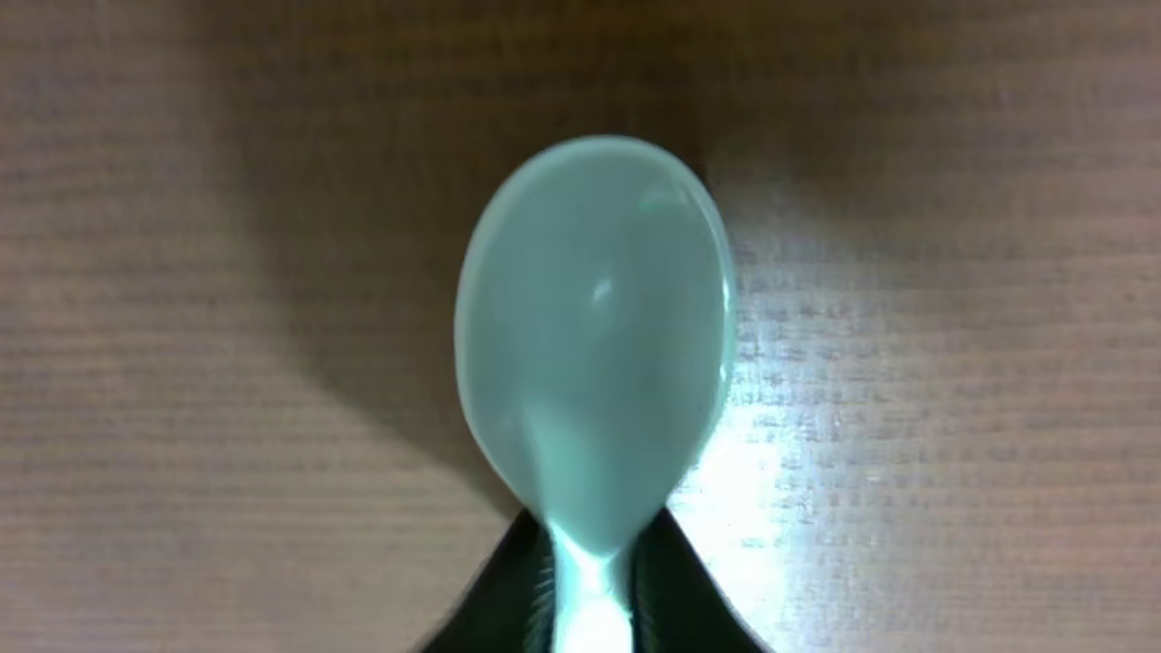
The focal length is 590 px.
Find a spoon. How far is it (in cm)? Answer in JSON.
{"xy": [594, 300], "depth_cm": 7.0}
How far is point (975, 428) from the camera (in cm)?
8.6
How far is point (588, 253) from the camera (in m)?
0.068
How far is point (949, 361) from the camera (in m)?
0.079
